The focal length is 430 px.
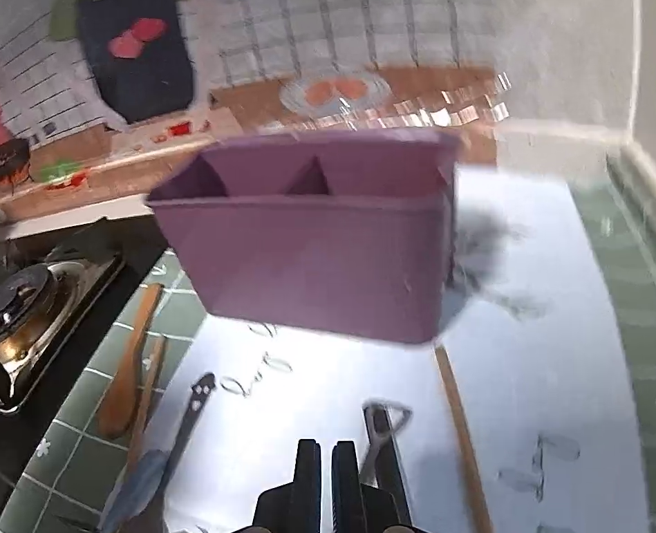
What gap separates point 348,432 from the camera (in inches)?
8.58

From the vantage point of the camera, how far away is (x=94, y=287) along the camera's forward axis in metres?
0.366

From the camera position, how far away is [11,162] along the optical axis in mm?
596

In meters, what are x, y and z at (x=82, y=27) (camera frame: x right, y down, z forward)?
(-0.308, -0.328, 0.422)

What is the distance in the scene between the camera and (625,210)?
0.327 meters

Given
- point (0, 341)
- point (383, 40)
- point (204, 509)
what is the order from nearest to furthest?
1. point (204, 509)
2. point (0, 341)
3. point (383, 40)

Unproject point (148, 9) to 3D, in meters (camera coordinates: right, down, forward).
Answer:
(-0.203, -0.312, 0.401)

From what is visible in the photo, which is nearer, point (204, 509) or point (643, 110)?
point (204, 509)

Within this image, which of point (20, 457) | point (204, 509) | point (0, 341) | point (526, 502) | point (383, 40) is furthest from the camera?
point (383, 40)

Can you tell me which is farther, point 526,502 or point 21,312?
point 21,312

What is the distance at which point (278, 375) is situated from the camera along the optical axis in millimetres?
260

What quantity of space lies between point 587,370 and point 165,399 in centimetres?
27.1

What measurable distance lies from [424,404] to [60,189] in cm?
65.1

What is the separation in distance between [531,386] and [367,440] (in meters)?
0.101

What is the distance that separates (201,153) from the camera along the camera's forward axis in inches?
12.00

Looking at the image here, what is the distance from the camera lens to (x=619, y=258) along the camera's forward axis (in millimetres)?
290

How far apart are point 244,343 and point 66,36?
497 mm

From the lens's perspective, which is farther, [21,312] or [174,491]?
[21,312]

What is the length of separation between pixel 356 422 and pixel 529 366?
0.110 m

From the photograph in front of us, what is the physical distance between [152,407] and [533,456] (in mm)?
235

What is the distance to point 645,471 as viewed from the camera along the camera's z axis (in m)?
0.159

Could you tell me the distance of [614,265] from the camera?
285 millimetres

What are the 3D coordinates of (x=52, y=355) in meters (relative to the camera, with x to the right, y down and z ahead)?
(-0.240, 0.067, 0.308)
